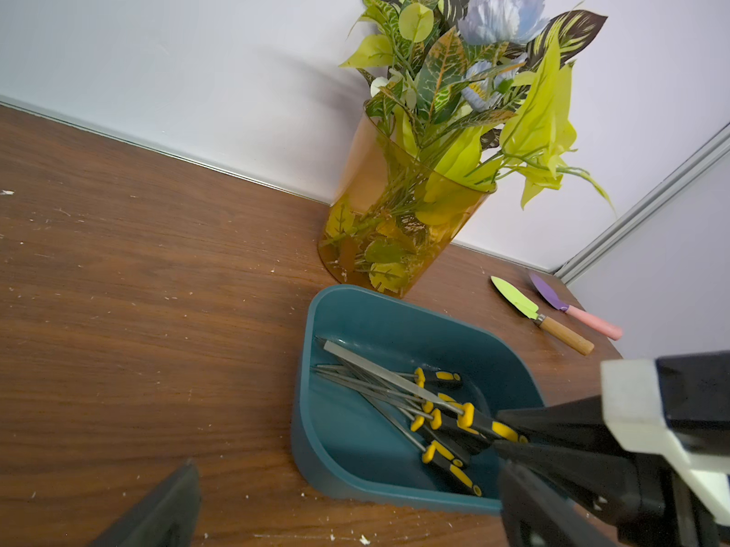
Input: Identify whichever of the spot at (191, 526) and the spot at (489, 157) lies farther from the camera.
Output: spot at (489, 157)
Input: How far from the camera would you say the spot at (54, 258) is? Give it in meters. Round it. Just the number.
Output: 0.24
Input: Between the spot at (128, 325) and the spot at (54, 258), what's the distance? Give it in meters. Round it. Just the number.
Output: 0.09
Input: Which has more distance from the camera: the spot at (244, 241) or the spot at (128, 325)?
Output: spot at (244, 241)
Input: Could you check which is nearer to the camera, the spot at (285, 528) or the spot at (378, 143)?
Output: spot at (285, 528)
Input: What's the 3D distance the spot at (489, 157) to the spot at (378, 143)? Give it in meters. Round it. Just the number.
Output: 0.10
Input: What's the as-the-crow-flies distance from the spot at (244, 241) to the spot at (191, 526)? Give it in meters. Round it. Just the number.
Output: 0.31
